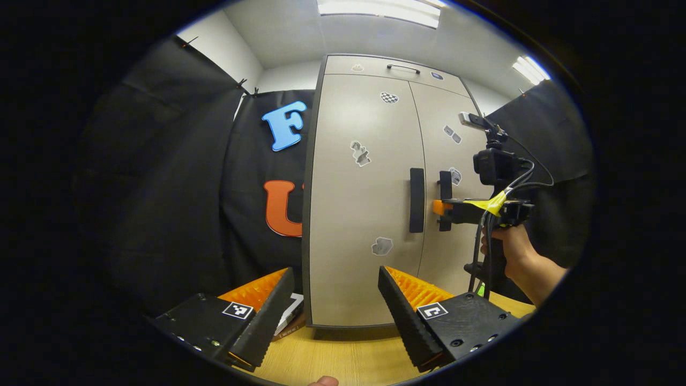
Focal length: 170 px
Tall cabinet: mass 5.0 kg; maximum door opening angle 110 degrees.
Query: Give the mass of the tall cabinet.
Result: 5.0 kg
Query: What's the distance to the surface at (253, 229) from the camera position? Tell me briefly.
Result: The surface at (253, 229) sits about 68 cm away.
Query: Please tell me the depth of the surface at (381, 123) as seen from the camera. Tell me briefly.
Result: I'd estimate 35 cm.
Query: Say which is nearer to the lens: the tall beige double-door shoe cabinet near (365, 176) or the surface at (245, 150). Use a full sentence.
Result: That would be the tall beige double-door shoe cabinet near (365, 176).
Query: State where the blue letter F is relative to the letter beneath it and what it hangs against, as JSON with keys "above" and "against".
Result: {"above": "orange-red letter U", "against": "black curtain"}
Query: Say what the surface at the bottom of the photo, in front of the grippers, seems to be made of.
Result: light wood or wood laminate
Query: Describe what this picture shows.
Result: A fisheye view shows a two-door cabinet with stickers on a wood-look surface, with black gripper jaws in the foreground, a person's hand holding another device at the right, and large colourful letters on a black curtain at the left.
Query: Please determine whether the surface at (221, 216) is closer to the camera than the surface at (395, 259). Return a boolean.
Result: False
